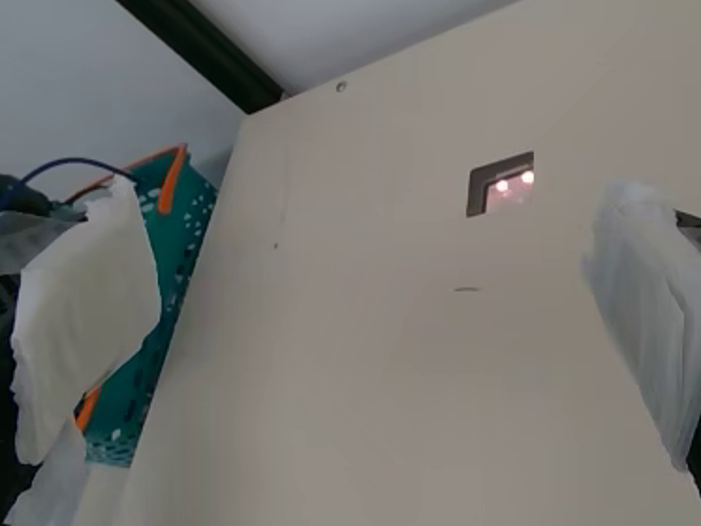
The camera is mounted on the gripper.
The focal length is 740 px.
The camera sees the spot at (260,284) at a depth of 29.6 inches.
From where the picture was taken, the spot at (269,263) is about 29.8 inches away.
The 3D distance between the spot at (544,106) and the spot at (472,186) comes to 3.6 inches.
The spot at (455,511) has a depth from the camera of 19.5 inches.
